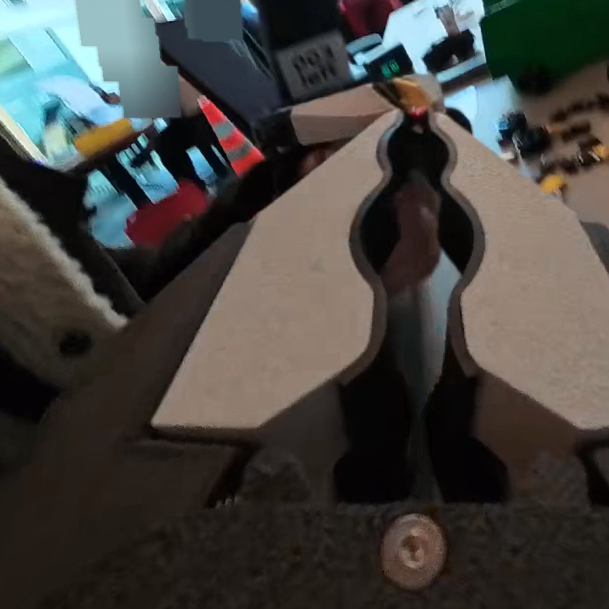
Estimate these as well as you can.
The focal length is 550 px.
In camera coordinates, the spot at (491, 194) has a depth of 0.095 meters.
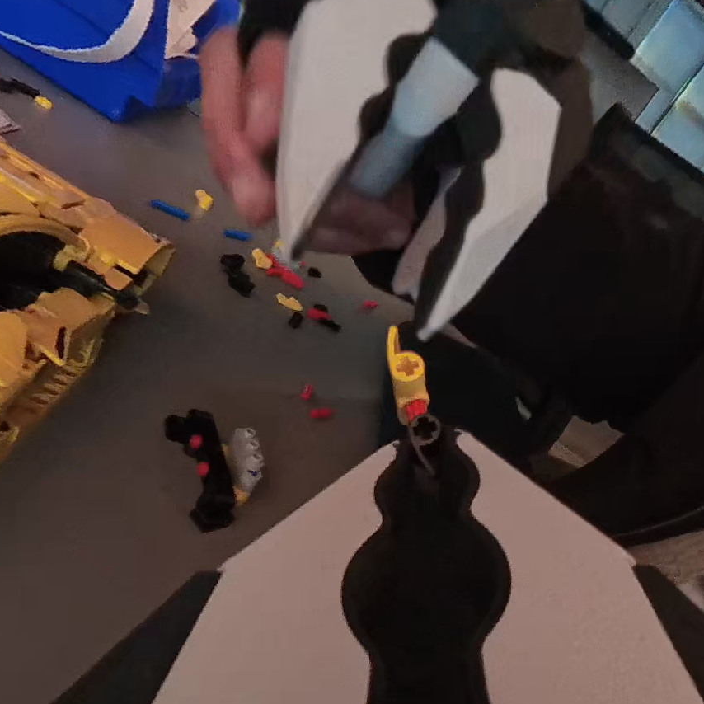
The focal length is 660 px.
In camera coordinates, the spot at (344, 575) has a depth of 0.090 meters.
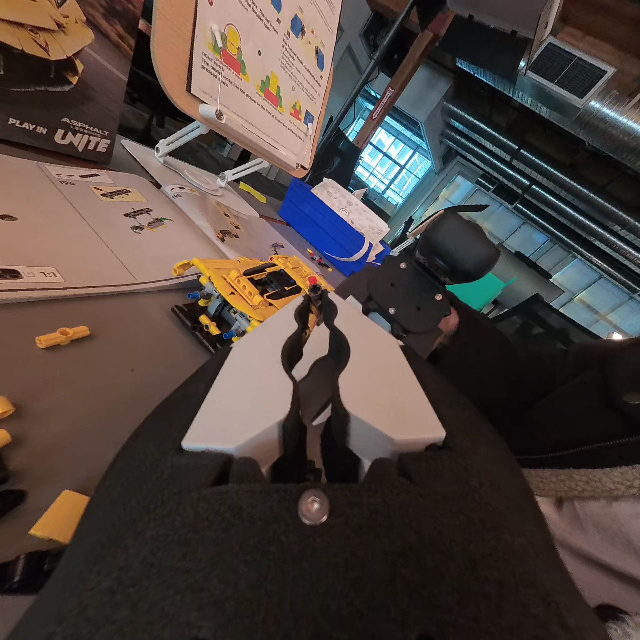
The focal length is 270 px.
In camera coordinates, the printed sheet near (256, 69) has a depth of 0.402 meters.
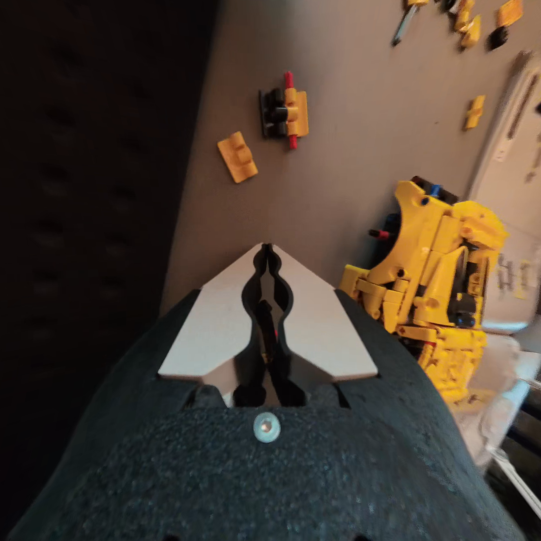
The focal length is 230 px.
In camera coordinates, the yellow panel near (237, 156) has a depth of 0.135 meters.
